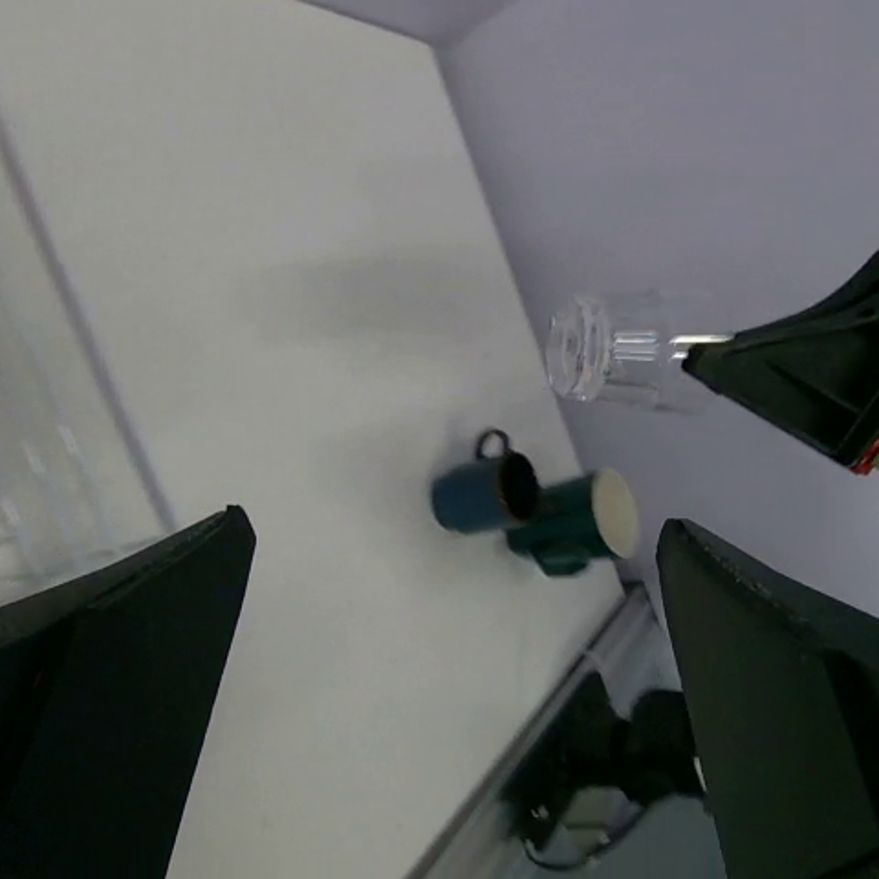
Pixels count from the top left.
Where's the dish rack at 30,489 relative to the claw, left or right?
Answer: Looks like left.
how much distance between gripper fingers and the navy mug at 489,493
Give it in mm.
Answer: Around 442 millimeters, I'd say.
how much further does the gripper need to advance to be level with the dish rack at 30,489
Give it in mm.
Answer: Roughly 134 millimeters.
